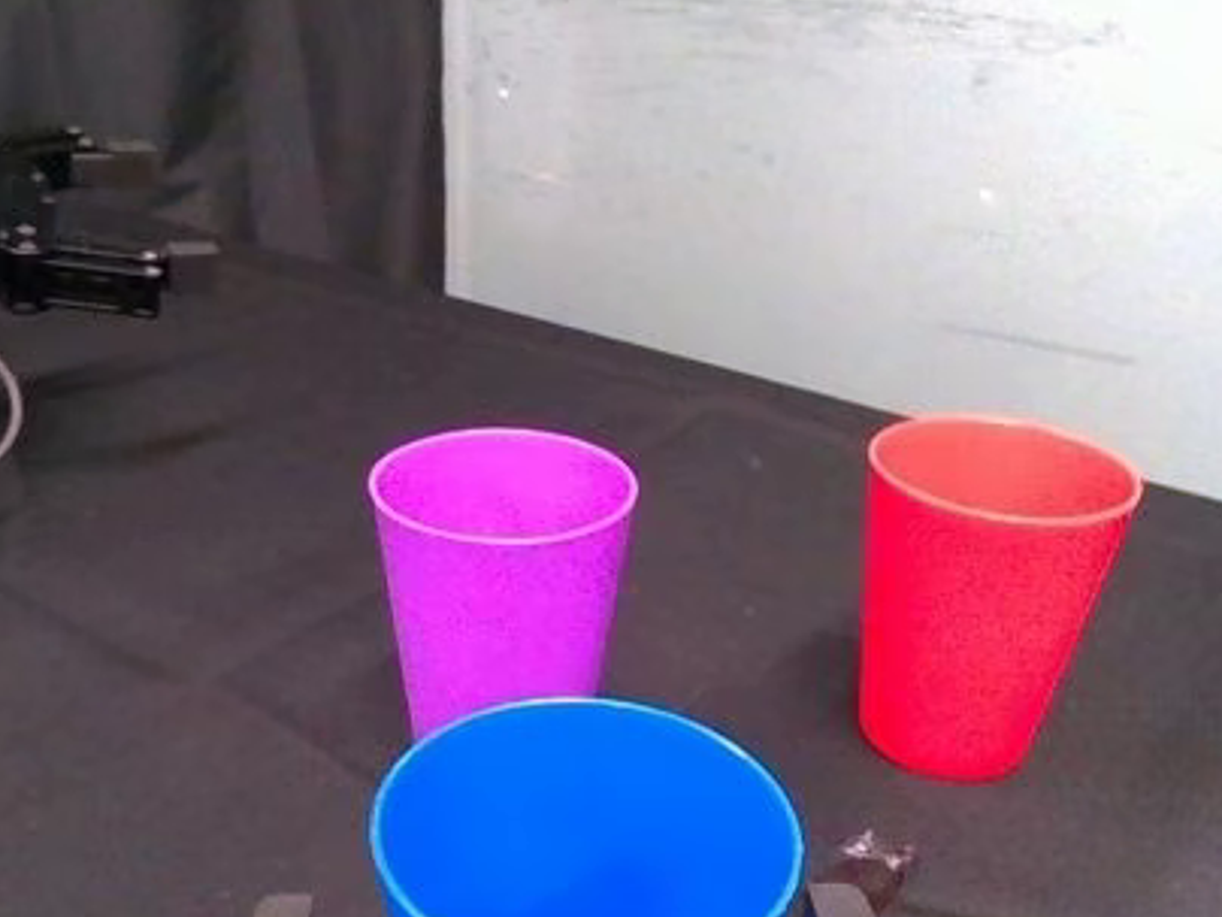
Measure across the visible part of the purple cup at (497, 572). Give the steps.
Actual size ≈ 5.6 cm
Endpoints: (388, 593), (623, 549)
Apparent size = √((623 − 388)² + (593 − 549)²) = 239 px
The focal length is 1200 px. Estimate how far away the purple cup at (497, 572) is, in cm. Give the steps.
Depth = focal length × actual size ÷ apparent size = 1200 × 5.6 ÷ 239 = 28.1 cm
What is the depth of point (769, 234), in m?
0.86
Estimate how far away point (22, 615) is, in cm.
38.5
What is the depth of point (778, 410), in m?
0.55
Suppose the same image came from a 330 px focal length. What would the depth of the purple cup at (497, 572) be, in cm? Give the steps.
Depth = focal length × actual size ÷ apparent size = 330 × 5.6 ÷ 239 = 7.7 cm
